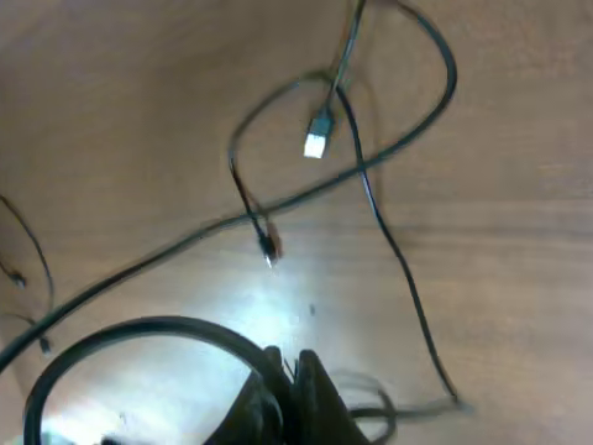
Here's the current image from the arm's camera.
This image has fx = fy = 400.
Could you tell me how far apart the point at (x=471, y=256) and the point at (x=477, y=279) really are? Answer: 1.5 centimetres
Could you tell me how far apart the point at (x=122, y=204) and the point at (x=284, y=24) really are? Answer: 26.5 centimetres
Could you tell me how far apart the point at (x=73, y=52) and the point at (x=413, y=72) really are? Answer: 35.3 centimetres
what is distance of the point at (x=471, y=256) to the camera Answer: 23.2 centimetres
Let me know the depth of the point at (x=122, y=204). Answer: 42.4 centimetres
